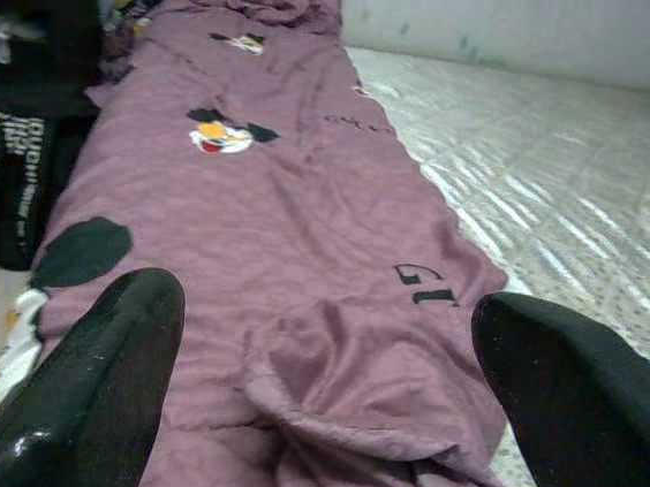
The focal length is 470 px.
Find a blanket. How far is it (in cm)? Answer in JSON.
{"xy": [334, 419], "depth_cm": 20.8}
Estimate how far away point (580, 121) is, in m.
1.074
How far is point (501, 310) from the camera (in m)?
0.093
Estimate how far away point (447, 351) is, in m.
0.309
